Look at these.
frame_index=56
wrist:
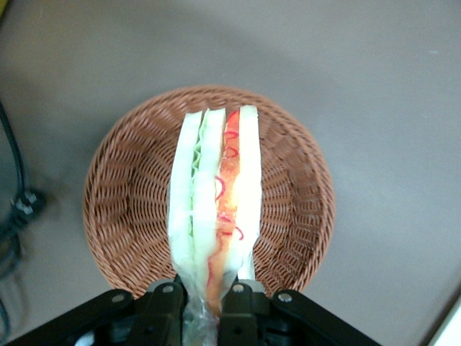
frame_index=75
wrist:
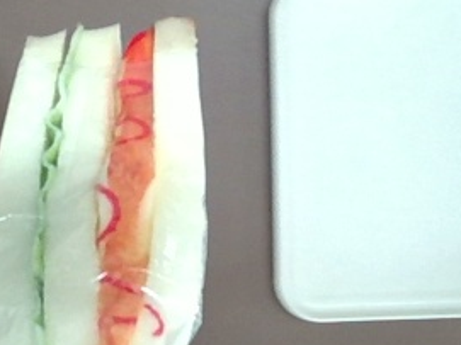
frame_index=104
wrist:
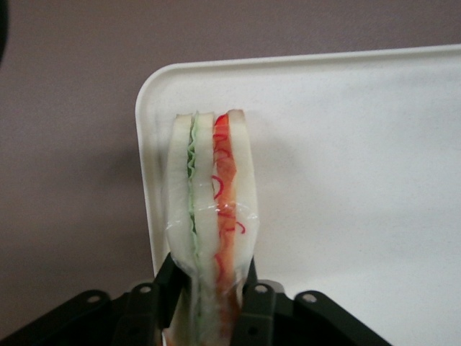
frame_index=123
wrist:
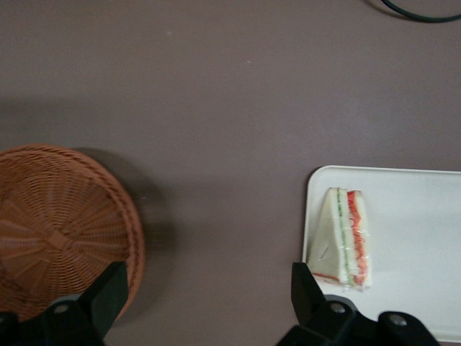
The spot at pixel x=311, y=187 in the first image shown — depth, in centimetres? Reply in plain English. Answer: That's 33.8 cm.
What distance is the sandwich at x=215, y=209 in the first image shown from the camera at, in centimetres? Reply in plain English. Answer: It's 13.3 cm away.
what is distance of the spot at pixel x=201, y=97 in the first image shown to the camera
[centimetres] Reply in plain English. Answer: I'd say 31.0 cm.
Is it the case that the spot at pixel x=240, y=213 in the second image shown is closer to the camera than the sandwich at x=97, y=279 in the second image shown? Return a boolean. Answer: False
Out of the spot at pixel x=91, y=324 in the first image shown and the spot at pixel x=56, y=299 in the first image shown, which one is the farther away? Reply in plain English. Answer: My answer is the spot at pixel x=56, y=299 in the first image shown.
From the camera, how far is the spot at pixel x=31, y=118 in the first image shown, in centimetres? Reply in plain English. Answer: Roughly 36.0 cm.
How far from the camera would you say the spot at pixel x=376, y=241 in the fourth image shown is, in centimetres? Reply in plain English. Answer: The spot at pixel x=376, y=241 in the fourth image shown sits about 43.1 cm away.
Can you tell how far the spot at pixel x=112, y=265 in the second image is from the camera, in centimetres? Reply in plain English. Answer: Around 13.2 cm.
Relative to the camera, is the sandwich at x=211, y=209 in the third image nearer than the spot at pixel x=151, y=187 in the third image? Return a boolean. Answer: True
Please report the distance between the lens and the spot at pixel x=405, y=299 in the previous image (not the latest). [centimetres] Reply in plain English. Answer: Roughly 22.2 cm.
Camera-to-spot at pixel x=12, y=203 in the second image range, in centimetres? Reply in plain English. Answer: Roughly 13.9 cm.
